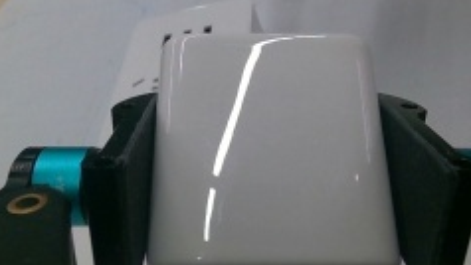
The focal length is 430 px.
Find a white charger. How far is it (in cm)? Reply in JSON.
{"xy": [272, 153], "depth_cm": 8.6}
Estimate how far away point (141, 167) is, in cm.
8.2
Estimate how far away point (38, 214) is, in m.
0.066
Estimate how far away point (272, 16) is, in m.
0.314
